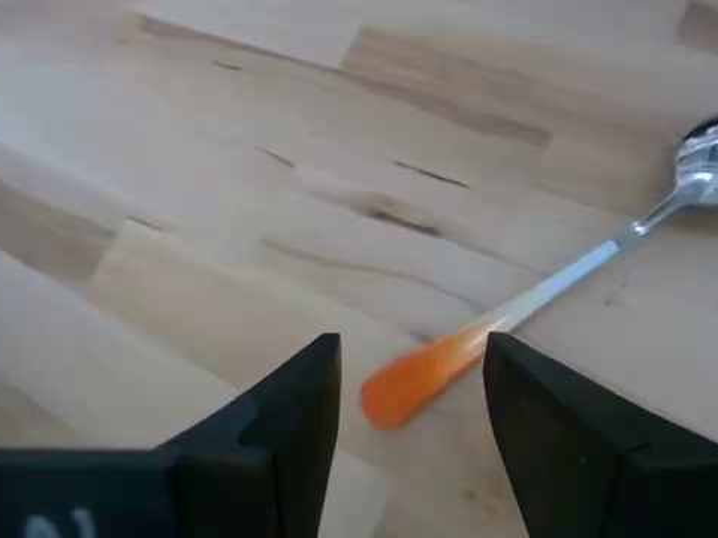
How far is the spot at pixel (612, 244) from where the picture was taken? Use cm. Roughly is fine.
16 cm.
what is distance of the spot at pixel (524, 206) to the camera
Use cm. Roughly is fine.
17 cm.
How far does the spot at pixel (524, 206) sit from the spot at pixel (317, 455)? Use cm. Roughly is fine.
12 cm.
Work out how far the spot at pixel (494, 499) is from the camera's viewpoint. Use cm. Roughly is fine.
15 cm.
Is the spot at pixel (317, 455) out past 4 cm from the camera?
Yes.
Distance of the spot at pixel (584, 85) from the lens? Use cm. Roughly is fine.
18 cm.
Of the spot at pixel (15, 478) and the spot at pixel (69, 292), which is a longer way from the camera?
The spot at pixel (69, 292).
